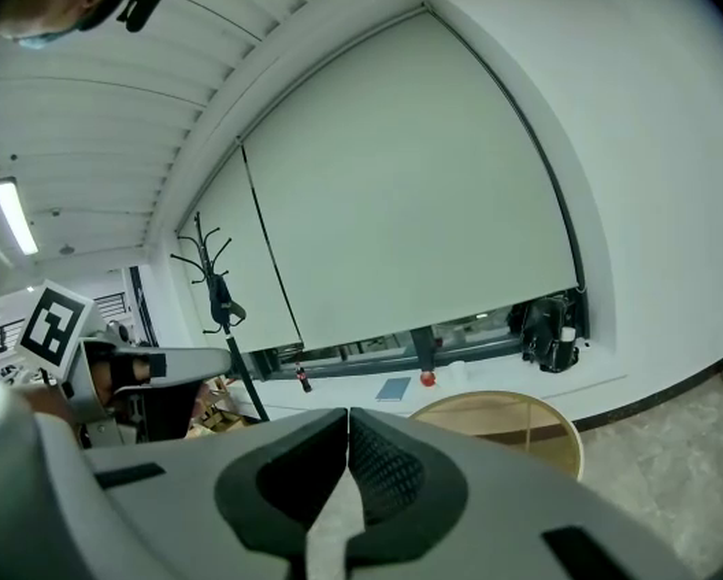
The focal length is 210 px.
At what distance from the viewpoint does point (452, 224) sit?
0.962m

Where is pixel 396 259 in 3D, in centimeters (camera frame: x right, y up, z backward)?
(18.5, 16.1, -109.9)

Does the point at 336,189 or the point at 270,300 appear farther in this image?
the point at 270,300

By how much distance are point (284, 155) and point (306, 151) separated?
0.195 meters

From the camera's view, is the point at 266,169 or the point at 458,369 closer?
the point at 458,369

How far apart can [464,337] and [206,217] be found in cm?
260.4

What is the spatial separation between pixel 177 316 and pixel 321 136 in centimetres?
267.9

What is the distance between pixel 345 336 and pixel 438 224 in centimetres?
84.7

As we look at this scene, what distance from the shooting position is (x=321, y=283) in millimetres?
1312

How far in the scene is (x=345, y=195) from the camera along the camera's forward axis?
3.782 feet

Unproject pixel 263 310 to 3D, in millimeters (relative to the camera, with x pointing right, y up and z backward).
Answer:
(-802, -159, -1596)

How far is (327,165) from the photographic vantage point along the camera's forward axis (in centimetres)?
116.5

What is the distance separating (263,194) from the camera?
1403 mm

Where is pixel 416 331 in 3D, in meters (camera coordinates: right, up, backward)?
(0.313, -0.228, -1.134)

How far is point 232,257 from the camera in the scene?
1.679 m

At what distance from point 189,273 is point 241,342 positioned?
128.8 cm

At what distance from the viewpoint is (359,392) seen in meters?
1.172

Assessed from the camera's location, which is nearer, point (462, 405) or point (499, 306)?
point (462, 405)

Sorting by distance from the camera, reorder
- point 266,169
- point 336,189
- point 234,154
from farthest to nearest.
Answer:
point 234,154 > point 266,169 > point 336,189

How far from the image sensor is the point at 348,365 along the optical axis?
1520mm

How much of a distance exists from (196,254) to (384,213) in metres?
2.228

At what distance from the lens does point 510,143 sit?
0.780 metres

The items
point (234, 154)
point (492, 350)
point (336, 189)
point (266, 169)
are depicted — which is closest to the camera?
point (492, 350)
